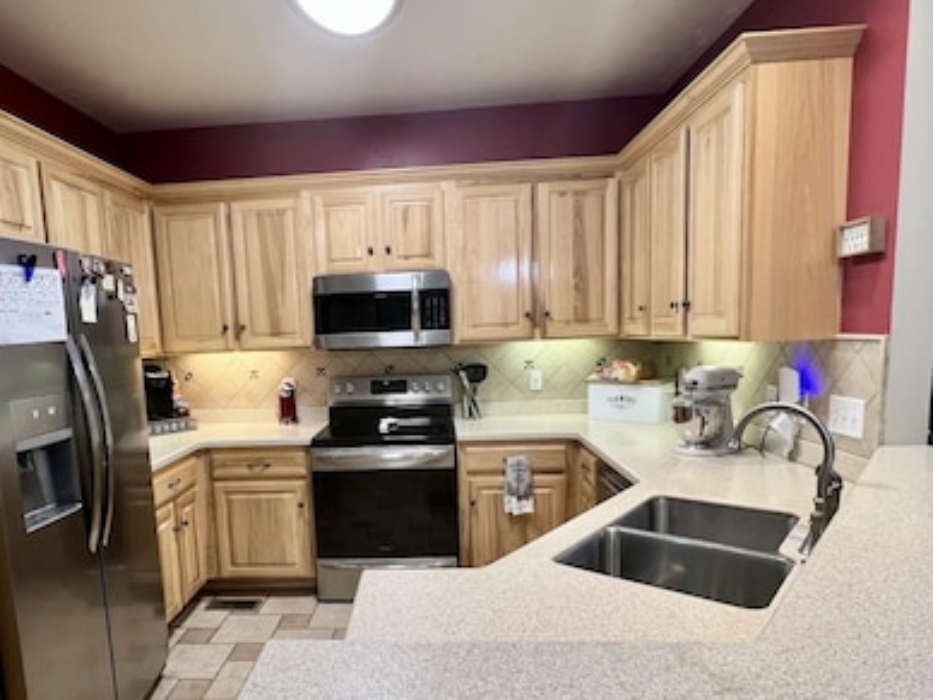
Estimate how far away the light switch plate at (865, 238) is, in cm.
187.0
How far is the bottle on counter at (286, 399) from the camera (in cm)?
375.4
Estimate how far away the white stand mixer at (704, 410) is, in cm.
244.7
